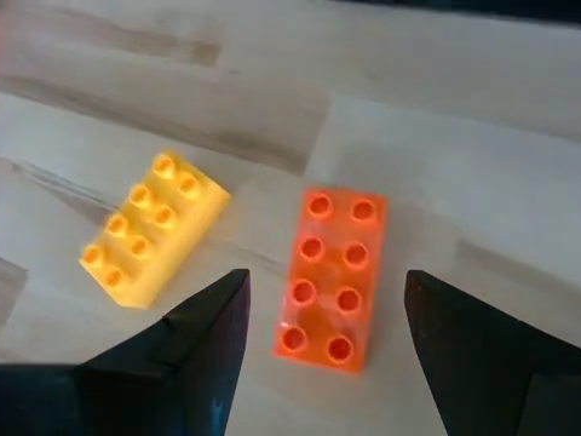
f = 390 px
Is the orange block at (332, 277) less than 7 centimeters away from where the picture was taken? no
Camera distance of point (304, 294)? Approximately 13.9 centimeters.
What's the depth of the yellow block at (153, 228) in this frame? 16.6 centimeters or so.
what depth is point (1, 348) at Roughly 19.4 centimeters.
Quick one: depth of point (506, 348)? 6.4 centimeters, roughly.
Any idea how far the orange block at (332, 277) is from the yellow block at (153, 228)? About 7.9 centimeters.
